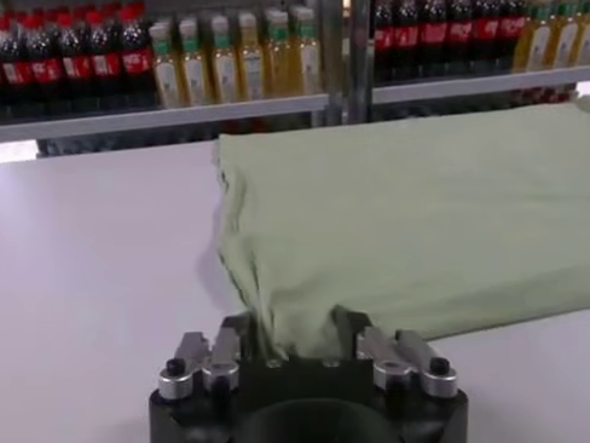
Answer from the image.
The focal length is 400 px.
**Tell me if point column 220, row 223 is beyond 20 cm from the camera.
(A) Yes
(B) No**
(A)

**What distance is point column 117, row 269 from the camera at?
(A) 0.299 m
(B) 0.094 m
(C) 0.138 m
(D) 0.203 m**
(A)

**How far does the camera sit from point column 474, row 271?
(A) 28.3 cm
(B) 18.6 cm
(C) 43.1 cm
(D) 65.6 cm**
(A)

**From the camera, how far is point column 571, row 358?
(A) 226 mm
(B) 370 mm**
(A)

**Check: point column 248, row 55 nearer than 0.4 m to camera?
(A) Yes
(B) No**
(B)

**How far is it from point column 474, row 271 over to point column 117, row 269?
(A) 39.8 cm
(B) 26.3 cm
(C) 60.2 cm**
(B)

